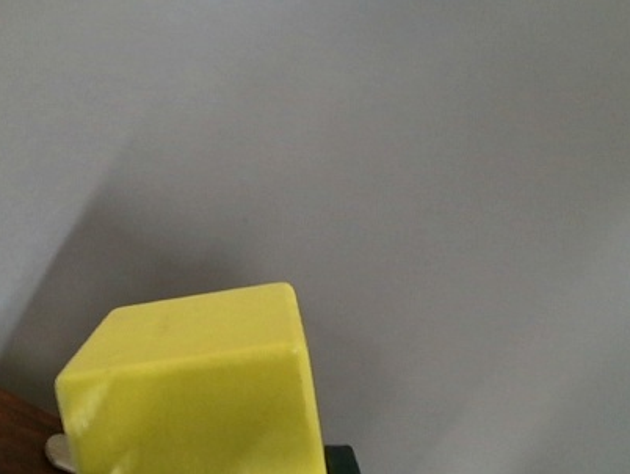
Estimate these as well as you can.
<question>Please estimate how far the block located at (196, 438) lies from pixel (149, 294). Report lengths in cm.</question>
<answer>34.2 cm</answer>
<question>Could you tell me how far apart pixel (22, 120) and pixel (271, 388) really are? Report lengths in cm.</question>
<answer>35.1 cm</answer>
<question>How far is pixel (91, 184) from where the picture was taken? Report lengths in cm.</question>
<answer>41.1 cm</answer>
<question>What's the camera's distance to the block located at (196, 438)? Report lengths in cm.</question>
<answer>11.3 cm</answer>
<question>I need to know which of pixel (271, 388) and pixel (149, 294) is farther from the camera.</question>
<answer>Pixel (149, 294)</answer>
